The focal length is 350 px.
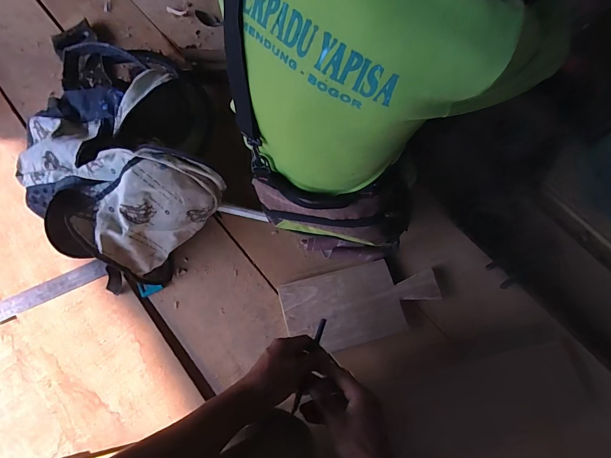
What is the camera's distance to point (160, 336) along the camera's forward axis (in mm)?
634

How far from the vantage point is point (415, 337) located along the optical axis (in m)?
0.649

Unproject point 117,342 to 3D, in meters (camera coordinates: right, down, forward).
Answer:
(-0.335, 0.203, 0.627)

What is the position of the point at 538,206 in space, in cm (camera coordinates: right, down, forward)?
(56.4, -5.5, 85.3)

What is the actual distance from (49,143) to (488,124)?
937 millimetres

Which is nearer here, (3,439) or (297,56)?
(297,56)

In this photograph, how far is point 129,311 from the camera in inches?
25.39

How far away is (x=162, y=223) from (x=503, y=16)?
1.746 ft

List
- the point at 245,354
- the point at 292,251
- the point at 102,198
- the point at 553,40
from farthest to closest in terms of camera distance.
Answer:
the point at 292,251 > the point at 245,354 > the point at 102,198 > the point at 553,40

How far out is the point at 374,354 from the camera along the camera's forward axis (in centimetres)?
65.6

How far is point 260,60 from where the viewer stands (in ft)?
1.300

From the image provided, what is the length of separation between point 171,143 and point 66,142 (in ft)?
0.599

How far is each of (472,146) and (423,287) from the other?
17.59 inches

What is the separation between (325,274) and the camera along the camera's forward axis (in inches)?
26.58

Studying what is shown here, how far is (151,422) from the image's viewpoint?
585 millimetres

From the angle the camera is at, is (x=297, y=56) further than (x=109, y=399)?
No

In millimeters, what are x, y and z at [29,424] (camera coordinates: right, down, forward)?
(-459, 325, 585)

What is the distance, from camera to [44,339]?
623mm

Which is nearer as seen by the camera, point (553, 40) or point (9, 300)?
point (553, 40)

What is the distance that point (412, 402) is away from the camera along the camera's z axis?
628 millimetres

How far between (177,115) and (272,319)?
45.1 cm

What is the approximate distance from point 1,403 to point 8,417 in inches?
1.05

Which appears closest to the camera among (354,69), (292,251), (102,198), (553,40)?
(354,69)
